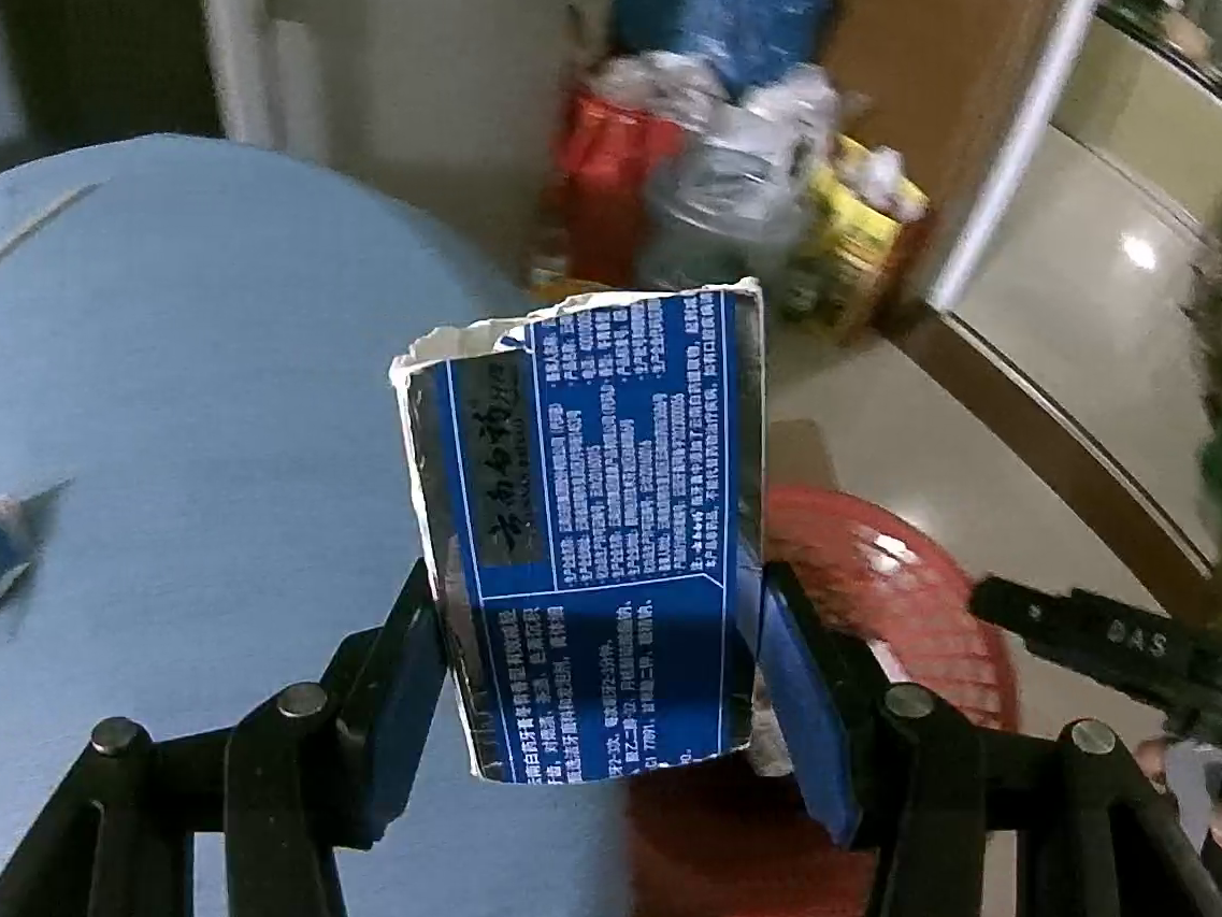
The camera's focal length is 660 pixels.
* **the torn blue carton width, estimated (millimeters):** 55
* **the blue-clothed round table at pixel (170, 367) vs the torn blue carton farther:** blue-clothed round table
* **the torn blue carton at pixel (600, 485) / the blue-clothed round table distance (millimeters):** 296
